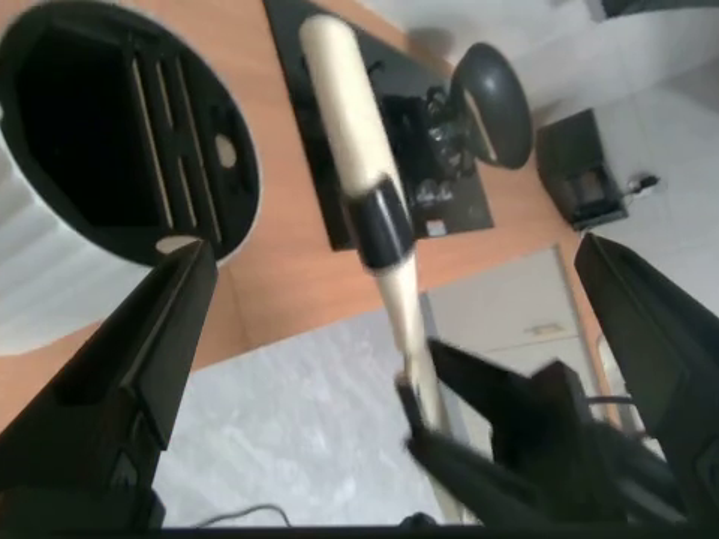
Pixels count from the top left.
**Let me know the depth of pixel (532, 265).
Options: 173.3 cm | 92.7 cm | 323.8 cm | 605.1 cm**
173.3 cm

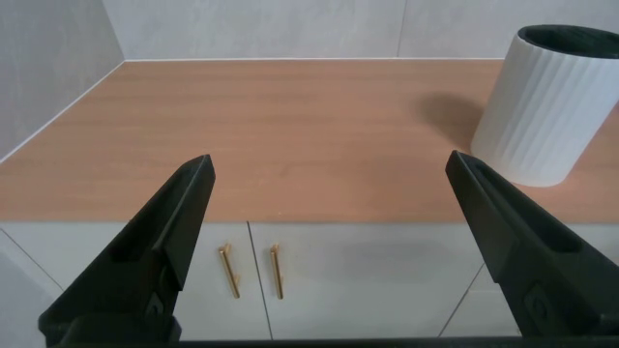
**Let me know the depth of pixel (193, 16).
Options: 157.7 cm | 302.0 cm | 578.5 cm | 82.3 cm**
82.3 cm

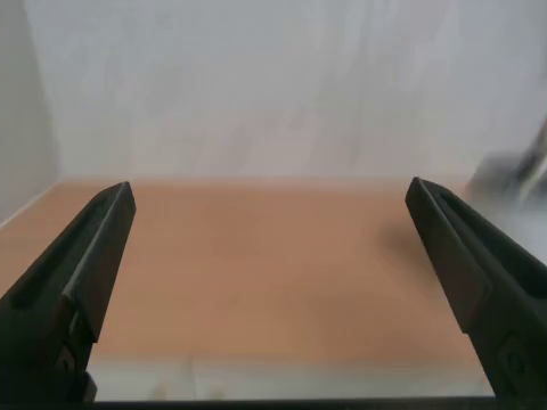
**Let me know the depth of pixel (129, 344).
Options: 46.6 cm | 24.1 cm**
46.6 cm

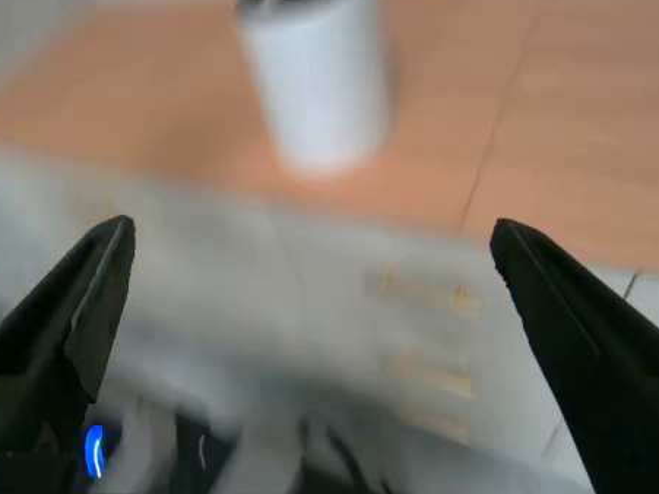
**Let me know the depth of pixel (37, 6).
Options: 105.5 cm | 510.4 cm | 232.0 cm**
105.5 cm

